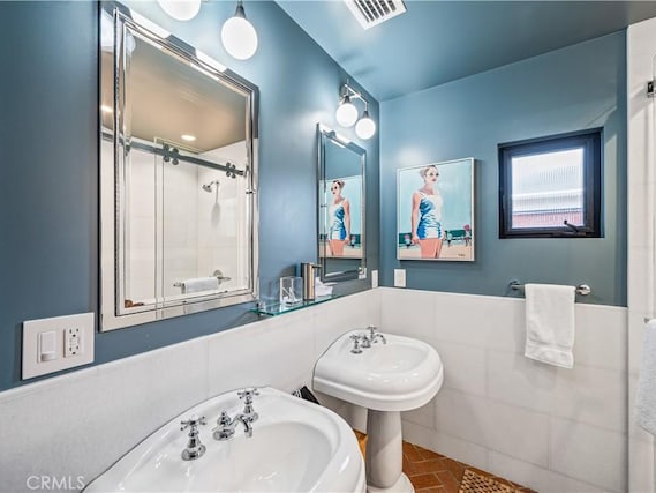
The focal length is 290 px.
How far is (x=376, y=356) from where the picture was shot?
162cm

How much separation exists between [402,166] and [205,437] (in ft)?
5.98

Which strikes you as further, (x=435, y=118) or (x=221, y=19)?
(x=435, y=118)

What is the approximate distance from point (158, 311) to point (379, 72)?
173 cm

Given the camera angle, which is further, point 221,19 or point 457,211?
point 457,211

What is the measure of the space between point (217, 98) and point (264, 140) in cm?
24

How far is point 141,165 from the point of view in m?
0.83

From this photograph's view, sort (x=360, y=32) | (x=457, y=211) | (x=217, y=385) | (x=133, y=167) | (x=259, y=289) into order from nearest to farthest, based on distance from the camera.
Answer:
(x=133, y=167) < (x=217, y=385) < (x=259, y=289) < (x=360, y=32) < (x=457, y=211)

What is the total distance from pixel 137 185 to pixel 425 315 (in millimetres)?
1720

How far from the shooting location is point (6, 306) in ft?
1.98

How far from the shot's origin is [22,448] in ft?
2.02

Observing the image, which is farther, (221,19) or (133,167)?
(221,19)

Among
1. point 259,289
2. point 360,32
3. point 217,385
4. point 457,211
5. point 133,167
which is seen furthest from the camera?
point 457,211

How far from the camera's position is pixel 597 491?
143 cm

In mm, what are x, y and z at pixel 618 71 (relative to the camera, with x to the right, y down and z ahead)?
(1399, -843, 1417)

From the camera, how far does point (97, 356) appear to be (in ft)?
2.39

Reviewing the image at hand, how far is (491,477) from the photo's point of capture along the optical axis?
164 centimetres

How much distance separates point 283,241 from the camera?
1326 millimetres

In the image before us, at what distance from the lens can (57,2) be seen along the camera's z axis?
67 centimetres

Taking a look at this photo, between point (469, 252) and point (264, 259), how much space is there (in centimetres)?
123

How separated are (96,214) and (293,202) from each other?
0.78 meters

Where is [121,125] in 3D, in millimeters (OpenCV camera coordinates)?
(-550, -323, 782)

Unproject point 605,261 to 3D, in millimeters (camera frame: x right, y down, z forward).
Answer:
(1362, 74, 1442)
